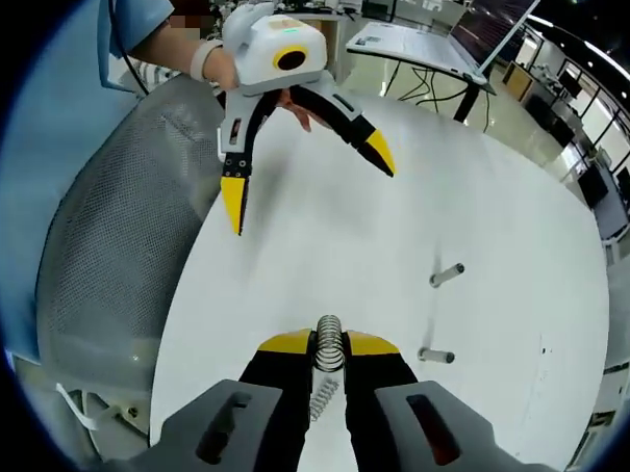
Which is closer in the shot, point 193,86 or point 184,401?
point 184,401

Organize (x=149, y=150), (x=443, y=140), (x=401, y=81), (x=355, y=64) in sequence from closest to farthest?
1. (x=149, y=150)
2. (x=443, y=140)
3. (x=401, y=81)
4. (x=355, y=64)

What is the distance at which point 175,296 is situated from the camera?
23.1cm

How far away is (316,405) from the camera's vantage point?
0.178m

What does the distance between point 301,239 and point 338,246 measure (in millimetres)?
45

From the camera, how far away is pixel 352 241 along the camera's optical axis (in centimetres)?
26.2

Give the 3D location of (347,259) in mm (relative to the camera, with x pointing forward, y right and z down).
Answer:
(252, 37, 27)

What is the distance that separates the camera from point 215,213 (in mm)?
279

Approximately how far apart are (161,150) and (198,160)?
0.203ft

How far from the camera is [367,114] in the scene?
371mm

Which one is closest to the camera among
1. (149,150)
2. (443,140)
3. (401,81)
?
(149,150)

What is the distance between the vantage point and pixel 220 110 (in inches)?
11.03

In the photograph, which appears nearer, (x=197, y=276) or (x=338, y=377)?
(x=338, y=377)

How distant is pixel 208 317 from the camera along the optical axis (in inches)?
8.75

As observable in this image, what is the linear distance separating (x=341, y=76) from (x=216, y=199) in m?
2.158

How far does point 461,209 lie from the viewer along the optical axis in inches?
11.16

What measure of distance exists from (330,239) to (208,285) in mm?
158

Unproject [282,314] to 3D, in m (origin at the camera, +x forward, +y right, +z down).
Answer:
(0.226, -0.035, 0.085)

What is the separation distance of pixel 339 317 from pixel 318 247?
0.276 ft

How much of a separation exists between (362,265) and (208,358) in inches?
8.28

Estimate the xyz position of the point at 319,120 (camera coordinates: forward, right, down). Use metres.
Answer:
(0.221, 0.004, -0.129)

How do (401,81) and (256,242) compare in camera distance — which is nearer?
(256,242)

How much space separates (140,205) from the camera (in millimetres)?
215
